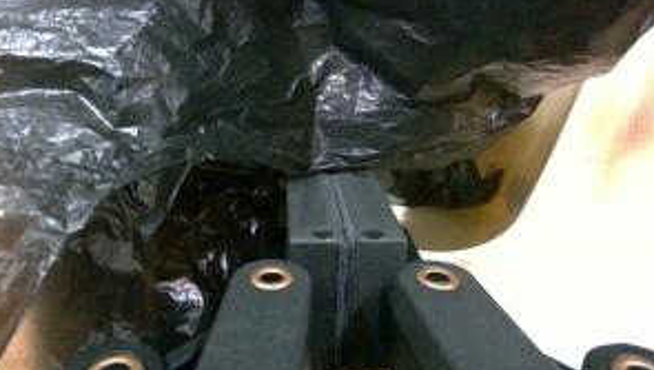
Question: What is the distance between the surface at (313, 67) and the surface at (417, 280), measured point to point? Tell me briefly.
Answer: It comes to 1.9 inches.

Question: What is the distance between the surface at (209, 87) and the surface at (395, 142), measured point to point? Tell me briefly.
Answer: It comes to 1.6 inches.

Question: What is the distance between the surface at (595, 156) and the surface at (606, 89), measured point to point? Tell me briefly.
Answer: It comes to 2.6 inches.

Question: Depth comparison between the surface at (313, 67) and the surface at (417, 280): which is farther? Tell me briefly.
Answer: Probably the surface at (313, 67).

Question: Determine whether the surface at (395, 142) or the surface at (606, 89) is closer to the camera. Tell me briefly.
Answer: The surface at (395, 142) is in front.

Question: What's the camera depth reading for the surface at (595, 156)? Tell me briefly.
Answer: Close to 12.3 inches.

Question: Range to the surface at (209, 87)? Tell me briefly.
Answer: Looks like 3.6 inches.

